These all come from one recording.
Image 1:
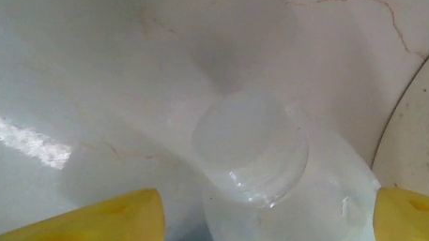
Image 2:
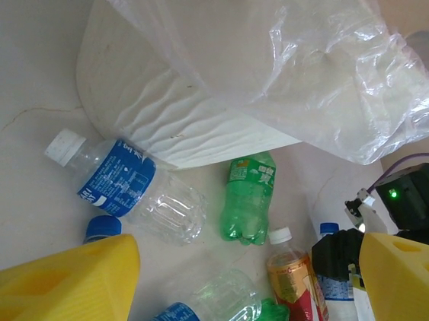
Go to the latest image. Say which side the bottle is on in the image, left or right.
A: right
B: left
B
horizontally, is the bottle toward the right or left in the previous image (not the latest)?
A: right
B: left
A
